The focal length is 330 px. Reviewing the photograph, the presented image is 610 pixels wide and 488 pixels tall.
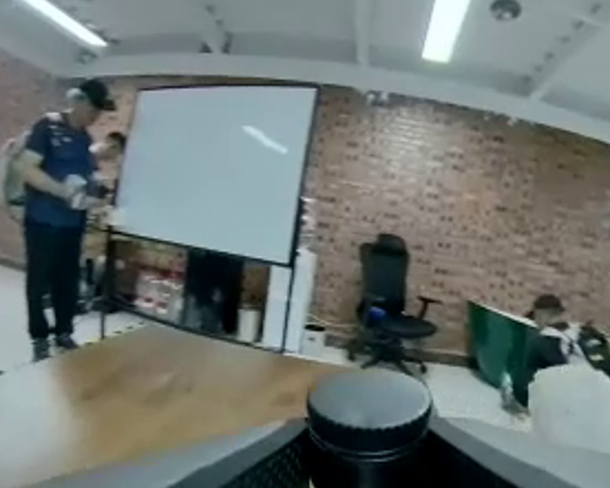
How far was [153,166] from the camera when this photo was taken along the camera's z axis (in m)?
1.874

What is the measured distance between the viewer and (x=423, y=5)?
2.268 m

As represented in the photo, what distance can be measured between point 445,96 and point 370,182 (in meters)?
1.151

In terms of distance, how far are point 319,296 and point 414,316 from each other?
2.976 feet

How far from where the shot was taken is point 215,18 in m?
3.041

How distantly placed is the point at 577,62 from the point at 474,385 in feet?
10.106

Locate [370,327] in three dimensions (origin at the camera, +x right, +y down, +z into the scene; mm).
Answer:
(489, 646, 2470)

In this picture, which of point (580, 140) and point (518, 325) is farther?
point (580, 140)

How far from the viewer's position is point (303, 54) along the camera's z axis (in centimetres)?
326.8

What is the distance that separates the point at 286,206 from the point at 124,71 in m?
3.356

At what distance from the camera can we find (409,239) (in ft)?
9.752

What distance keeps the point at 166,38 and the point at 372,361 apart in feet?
13.403

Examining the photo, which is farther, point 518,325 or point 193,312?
point 193,312

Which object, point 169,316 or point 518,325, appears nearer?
point 518,325

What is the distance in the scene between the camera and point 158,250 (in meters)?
2.981

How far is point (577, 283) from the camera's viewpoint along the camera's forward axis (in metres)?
2.627

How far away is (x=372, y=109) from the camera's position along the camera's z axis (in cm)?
309.1

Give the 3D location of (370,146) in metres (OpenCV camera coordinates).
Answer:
(0.601, -0.934, 3.079)

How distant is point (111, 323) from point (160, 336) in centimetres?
265.6

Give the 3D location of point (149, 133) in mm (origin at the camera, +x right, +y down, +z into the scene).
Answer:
(-925, -645, 1898)

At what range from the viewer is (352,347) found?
9.400 feet
